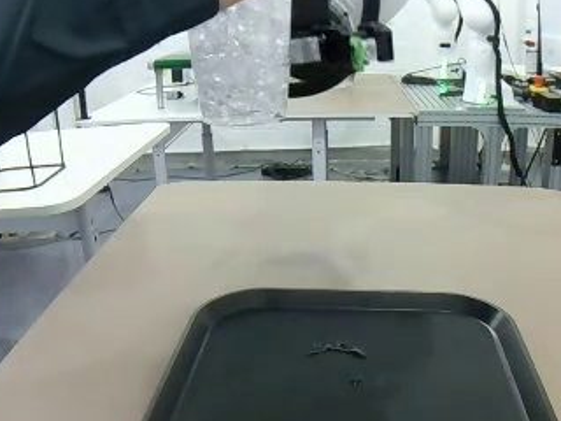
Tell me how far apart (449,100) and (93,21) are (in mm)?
2219

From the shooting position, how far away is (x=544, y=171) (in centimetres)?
245.0

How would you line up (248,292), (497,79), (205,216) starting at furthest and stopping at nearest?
(497,79) → (205,216) → (248,292)

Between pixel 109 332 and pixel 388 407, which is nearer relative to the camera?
pixel 388 407

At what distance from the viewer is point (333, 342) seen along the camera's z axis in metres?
0.490

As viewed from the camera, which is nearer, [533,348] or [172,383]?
[172,383]

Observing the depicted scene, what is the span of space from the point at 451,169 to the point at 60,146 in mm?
1984

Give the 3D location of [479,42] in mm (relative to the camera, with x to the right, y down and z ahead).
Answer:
(758, -656, 2317)

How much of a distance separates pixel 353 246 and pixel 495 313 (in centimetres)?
20.5

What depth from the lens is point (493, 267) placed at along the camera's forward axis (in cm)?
62.0

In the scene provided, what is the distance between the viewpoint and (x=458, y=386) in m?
0.428

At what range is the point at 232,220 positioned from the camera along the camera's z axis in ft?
2.502

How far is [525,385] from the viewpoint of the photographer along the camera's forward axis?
41.4 centimetres

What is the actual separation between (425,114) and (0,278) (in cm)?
196.4

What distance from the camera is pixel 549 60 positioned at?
2488 millimetres

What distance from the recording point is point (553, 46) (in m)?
2.441

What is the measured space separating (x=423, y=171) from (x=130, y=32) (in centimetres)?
230.8

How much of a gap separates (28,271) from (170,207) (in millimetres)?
2163

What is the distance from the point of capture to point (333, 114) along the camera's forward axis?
2201 millimetres

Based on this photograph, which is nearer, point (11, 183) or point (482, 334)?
point (482, 334)

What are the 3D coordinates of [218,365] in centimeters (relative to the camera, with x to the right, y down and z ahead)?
(-4.7, 11.7, 46.9)

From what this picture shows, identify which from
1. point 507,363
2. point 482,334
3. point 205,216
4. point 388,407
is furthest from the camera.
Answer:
point 205,216

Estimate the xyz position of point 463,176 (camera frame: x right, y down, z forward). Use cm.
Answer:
(80.5, -16.0, 272.7)
